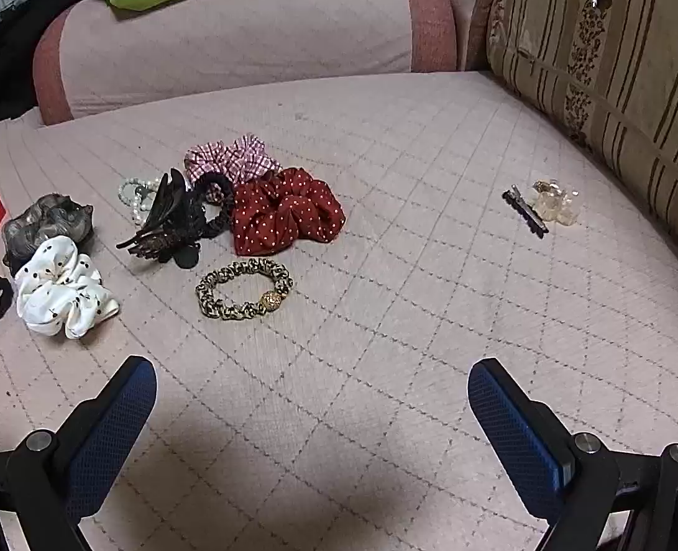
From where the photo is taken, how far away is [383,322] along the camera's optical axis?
0.249 metres

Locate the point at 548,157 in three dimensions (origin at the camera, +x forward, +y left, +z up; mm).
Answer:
(401, -259, 139)

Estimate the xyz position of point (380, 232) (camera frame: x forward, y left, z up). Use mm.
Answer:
(309, -34, 35)

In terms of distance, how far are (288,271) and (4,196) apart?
1.361ft

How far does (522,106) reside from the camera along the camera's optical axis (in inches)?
19.97

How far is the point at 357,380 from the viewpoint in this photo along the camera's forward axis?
8.69 inches

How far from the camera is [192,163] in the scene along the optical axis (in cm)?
34.1

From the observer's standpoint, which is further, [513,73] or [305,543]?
[513,73]

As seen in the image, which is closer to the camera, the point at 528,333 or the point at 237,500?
the point at 237,500

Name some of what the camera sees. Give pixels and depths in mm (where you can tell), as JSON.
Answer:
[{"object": "striped cushion", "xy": [661, 82]}, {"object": "hair clip", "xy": [527, 210], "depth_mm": 322}, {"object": "pink bolster", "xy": [245, 39], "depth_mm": 519}, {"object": "leopard bracelet", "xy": [245, 297]}, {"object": "red dotted scrunchie", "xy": [288, 210], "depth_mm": 284}, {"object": "checked scrunchie", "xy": [232, 157], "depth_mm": 344}]

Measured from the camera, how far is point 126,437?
0.270ft

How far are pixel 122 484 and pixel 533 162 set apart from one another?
482 mm

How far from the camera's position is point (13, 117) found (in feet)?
1.698

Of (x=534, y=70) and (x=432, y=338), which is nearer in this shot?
(x=432, y=338)

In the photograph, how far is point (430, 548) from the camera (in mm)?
153

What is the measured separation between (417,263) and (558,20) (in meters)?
0.441

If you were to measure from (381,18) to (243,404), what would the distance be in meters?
0.615

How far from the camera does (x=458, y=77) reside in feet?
1.887
